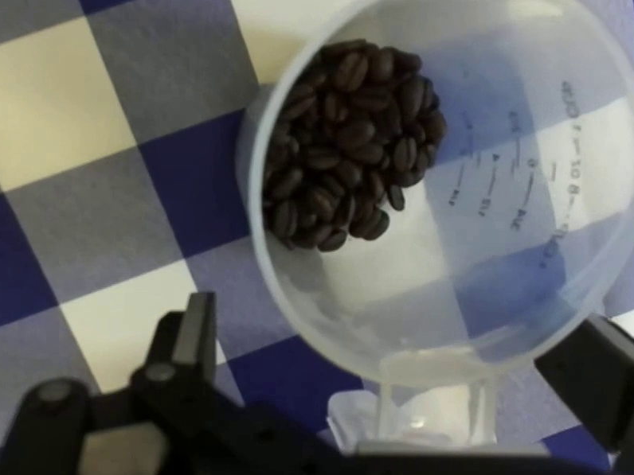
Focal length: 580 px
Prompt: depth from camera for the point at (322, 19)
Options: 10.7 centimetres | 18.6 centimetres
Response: 18.6 centimetres

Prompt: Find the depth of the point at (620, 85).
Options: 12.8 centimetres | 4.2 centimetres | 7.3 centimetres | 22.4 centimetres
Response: 12.8 centimetres

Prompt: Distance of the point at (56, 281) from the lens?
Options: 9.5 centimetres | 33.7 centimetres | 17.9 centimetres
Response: 17.9 centimetres

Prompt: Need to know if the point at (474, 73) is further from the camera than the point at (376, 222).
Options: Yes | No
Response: No

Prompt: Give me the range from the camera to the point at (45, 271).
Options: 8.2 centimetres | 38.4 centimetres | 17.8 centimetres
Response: 17.8 centimetres

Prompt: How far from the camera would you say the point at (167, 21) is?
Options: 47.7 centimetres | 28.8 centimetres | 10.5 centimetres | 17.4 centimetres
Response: 17.4 centimetres

